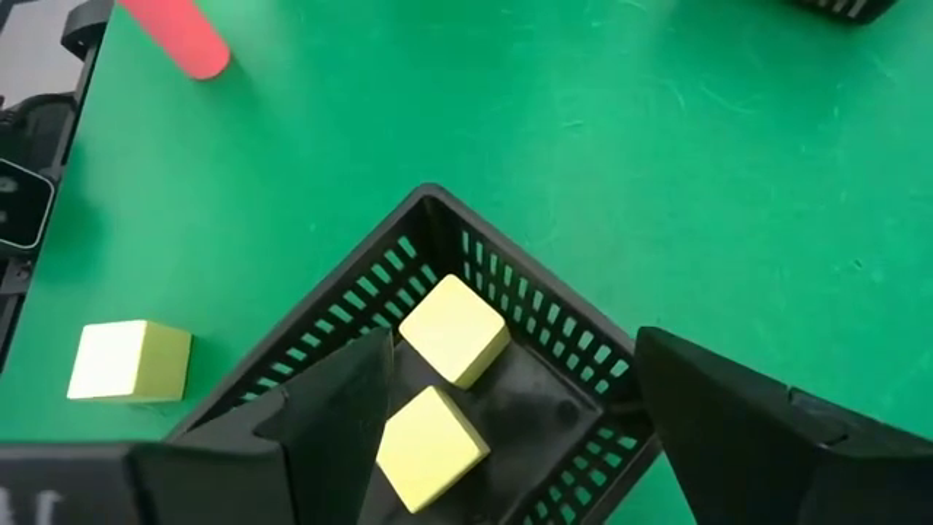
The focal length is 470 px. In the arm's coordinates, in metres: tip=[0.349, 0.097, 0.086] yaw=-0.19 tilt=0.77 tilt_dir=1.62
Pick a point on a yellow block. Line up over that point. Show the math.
Yellow block: pixel (432, 446)
Where the gripper would land: (544, 389)
Gap right in the picture ≈ -0.036 m
Gap up in the picture ≈ -0.021 m
Picture right, in the arm's axes = (cos(yaw), sin(yaw)) = (cos(-0.19), sin(-0.19)) = (0.982, -0.189)
Picture up, in the arm's axes = (-sin(yaw), cos(yaw)) = (0.189, 0.982)
Move = gap right × picture right + gap up × picture up = -0.036 × (0.982, -0.189) + (-0.021) × (0.189, 0.982) = (-0.039, -0.014) m
New position = tip + move = (0.349, 0.097) + (-0.039, -0.014) = (0.310, 0.083) m
Distance to move = √((-0.039)² + (-0.014)²) = 0.041 m
Lined up to begin with (within 0.02 m)? 0.041 ≥ 0.02, so no
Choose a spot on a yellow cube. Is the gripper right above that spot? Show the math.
Yellow cube: pixel (131, 362)
Where the gripper would land: (544, 389)
Gap right in the picture ≈ -0.168 m
Gap up in the picture ≈ 0.010 m
Picture right, in the arm's axes = (cos(yaw), sin(yaw)) = (cos(-0.19), sin(-0.19)) = (0.982, -0.189)
Picture up, in the arm's axes = (-sin(yaw), cos(yaw)) = (0.189, 0.982)
Move = gap right × picture right + gap up × picture up = -0.168 × (0.982, -0.189) + 0.010 × (0.189, 0.982) = (-0.163, 0.042) m
New position = tip + move = (0.349, 0.097) + (-0.163, 0.042) = (0.186, 0.139) m
Distance to move = √((-0.163)² + 0.042²) = 0.168 m
Lined up (within 0.02 m)? 0.168 ≥ 0.02, so no
